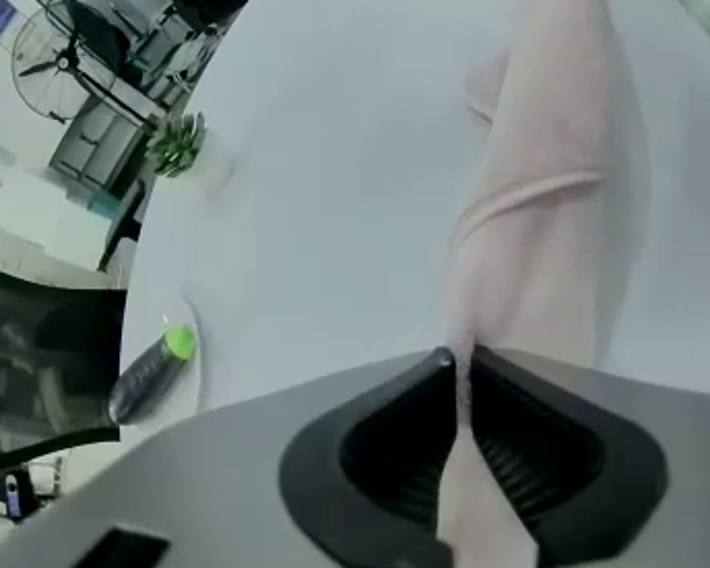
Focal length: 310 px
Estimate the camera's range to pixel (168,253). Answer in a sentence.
Pixel (168,253) appears at a camera distance of 36.7 cm.
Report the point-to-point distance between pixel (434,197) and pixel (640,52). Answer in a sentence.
Pixel (434,197) and pixel (640,52) sit about 20.5 cm from each other.
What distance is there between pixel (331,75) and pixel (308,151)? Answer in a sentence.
The distance from pixel (331,75) to pixel (308,151) is 10.0 cm.
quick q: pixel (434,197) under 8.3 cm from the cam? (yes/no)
no
